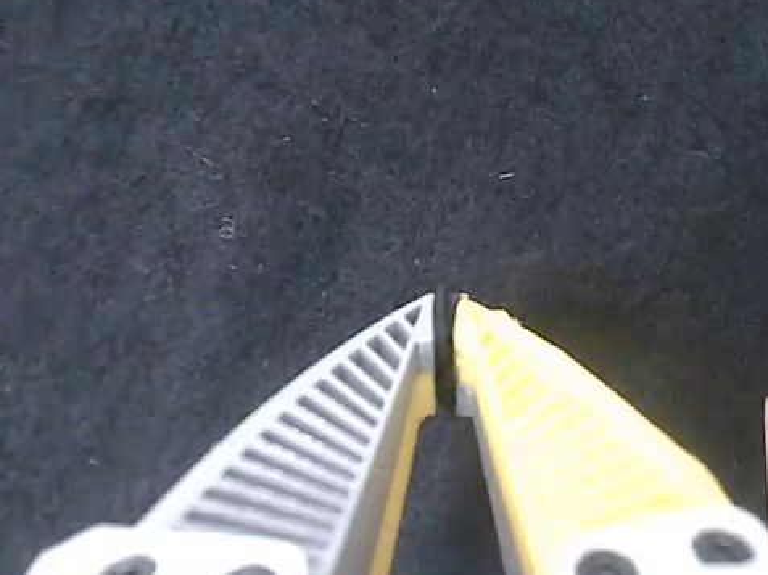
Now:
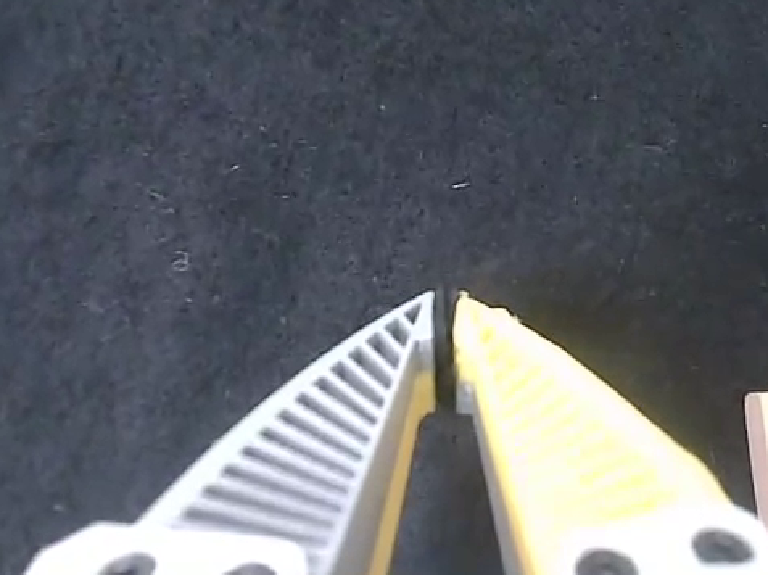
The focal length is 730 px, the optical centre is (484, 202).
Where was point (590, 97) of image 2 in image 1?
[640, 97]
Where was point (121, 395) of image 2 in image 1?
[161, 355]
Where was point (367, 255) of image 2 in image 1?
[410, 237]
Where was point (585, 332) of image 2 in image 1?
[619, 330]
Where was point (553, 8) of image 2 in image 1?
[609, 5]
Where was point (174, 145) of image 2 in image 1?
[226, 112]
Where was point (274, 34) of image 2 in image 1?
[331, 8]
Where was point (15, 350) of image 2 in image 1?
[58, 302]
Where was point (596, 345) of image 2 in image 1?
[629, 344]
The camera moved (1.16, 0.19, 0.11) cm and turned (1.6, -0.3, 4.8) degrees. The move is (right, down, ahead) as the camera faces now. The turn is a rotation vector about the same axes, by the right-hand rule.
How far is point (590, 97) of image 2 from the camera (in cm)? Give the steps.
Match in image 1: (640, 97)
Lens distortion: small
Corrected for the turn = (640, 97) rotated by (-1.6, 0.3, -4.8) degrees = (635, 105)
Disparity in x = 635 − 590 = 45 px
Pixels from centre = 635 − 484 = 151 px
Depth = (focal length × move right − pixels from centre × move ahead) / disparity = (730 × 1.16 − 151 × 0.11) / 45 = (846.8 − 16.61) / 45 = 830.19 / 45 = 18.4 cm
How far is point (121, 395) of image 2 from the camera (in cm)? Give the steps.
Match in image 1: (161, 355)
Lens distortion: small
Corrected for the turn = (161, 355) rotated by (-1.6, 0.3, -4.8) degrees = (178, 403)
Disparity in x = 178 − 121 = 57 px
Pixels from centre = 178 − 484 = -306 px
Depth = (focal length × move right − pixels from centre × move ahead) / disparity = (730 × 1.16 − (-306) × 0.11) / 57 = (846.8 − (-33.66)) / 57 = 880.46 / 57 = 15.4 cm
